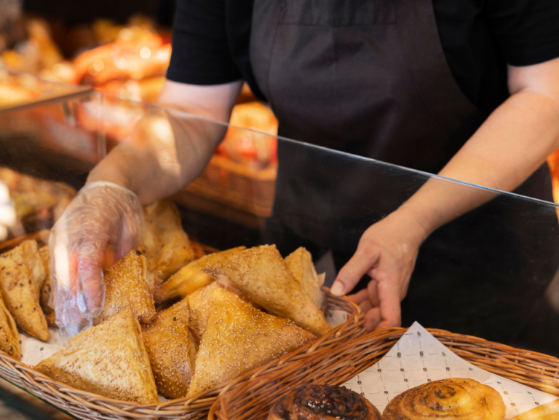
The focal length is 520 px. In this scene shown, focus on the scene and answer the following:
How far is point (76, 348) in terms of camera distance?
75 centimetres

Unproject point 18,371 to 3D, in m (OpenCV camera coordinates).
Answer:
(-0.37, 0.23, 0.72)

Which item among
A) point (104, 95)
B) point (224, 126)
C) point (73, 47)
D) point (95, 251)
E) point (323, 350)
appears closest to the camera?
point (323, 350)

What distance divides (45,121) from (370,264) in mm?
904

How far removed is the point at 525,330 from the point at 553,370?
0.24 ft

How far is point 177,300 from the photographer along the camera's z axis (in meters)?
0.85

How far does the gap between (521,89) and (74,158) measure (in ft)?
3.26

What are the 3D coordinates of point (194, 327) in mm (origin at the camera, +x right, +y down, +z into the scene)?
(-133, 183, 809)

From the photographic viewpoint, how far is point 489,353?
78 centimetres

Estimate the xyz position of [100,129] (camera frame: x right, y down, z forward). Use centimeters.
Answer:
(-44, -20, 125)

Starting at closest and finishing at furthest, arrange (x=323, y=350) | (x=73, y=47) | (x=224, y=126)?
(x=323, y=350) → (x=224, y=126) → (x=73, y=47)

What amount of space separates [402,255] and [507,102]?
527 millimetres

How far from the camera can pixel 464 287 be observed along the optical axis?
2.70 feet

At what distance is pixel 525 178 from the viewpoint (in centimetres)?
116

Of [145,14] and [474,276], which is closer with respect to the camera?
[474,276]

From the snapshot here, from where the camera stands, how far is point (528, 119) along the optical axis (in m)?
1.10

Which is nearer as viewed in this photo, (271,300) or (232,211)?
(271,300)

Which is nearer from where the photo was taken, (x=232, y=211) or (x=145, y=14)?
(x=232, y=211)

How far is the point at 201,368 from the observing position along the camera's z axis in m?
0.71

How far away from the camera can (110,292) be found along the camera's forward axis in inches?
32.8

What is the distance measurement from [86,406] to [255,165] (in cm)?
48

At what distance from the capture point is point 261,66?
1.32m

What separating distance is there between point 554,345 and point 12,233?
0.95 m
